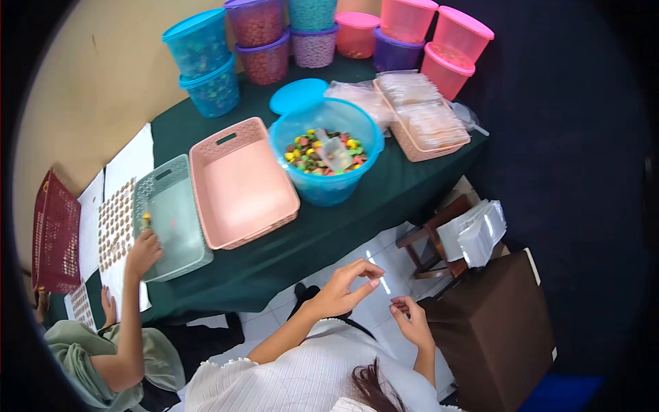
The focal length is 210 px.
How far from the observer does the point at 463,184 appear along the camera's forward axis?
94.7cm

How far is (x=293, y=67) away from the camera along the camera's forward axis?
2.479 ft

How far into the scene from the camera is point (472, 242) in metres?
0.638

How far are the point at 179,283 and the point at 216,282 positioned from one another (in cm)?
11.8

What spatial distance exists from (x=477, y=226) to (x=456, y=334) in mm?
476

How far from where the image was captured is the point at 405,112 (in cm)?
55.8

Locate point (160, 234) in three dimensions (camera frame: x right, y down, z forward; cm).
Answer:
(-51.9, 10.4, 46.3)

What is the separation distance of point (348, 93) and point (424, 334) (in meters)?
0.644

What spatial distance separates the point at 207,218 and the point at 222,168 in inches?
6.14

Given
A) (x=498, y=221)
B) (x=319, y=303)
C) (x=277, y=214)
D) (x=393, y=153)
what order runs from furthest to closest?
(x=498, y=221) > (x=393, y=153) > (x=277, y=214) > (x=319, y=303)

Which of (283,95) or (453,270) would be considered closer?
(283,95)

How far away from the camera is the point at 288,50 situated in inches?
24.72

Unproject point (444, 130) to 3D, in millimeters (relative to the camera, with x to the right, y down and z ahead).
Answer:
(311, -198, 520)

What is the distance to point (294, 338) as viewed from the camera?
0.276m

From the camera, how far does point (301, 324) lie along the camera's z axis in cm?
27.6

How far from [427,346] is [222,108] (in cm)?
87.8

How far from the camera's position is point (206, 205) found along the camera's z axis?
1.624 ft

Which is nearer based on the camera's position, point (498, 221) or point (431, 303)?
point (498, 221)

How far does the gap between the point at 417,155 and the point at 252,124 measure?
0.482m

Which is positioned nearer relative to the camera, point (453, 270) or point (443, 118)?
point (443, 118)

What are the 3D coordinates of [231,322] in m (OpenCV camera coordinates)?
(-0.634, 0.753, 1.020)

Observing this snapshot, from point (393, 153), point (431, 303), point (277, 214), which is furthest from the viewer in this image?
point (431, 303)

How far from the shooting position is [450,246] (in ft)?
2.428
